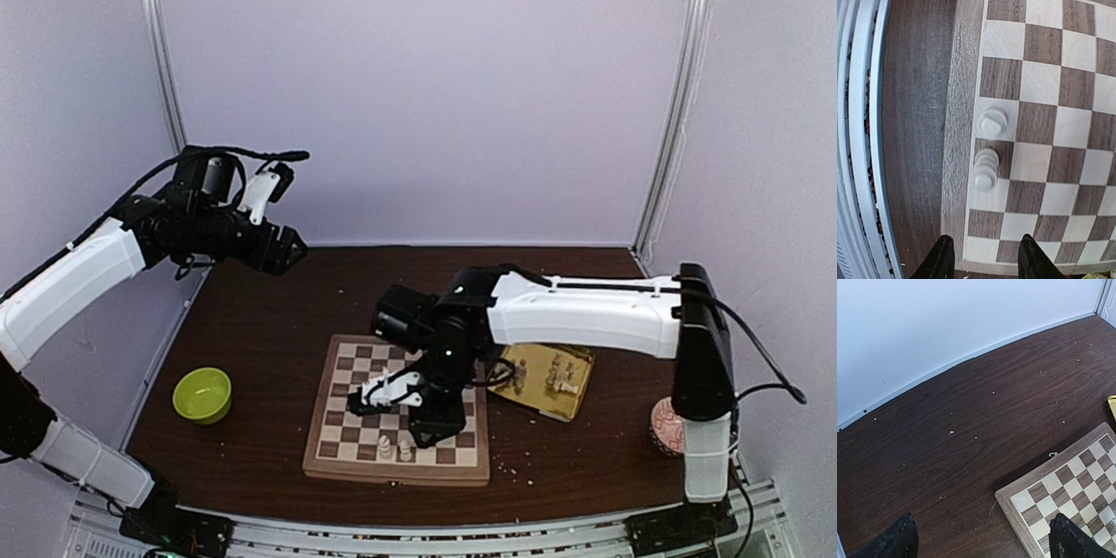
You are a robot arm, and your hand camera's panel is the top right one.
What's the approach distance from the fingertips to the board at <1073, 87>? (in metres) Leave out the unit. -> 0.08
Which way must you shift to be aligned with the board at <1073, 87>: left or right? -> right
